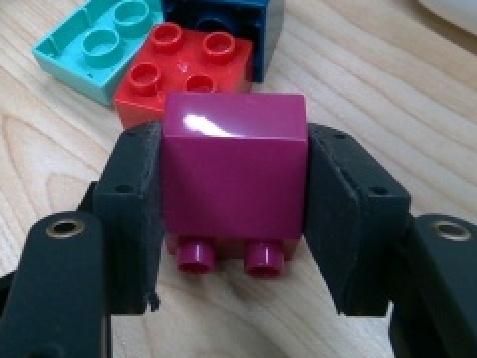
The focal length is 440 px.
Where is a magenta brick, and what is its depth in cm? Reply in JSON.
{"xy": [234, 167], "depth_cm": 8.6}
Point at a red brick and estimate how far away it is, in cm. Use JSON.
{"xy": [180, 71], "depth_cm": 12.2}
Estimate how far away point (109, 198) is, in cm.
7.0
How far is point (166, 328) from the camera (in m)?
0.104
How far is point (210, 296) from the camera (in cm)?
10.7
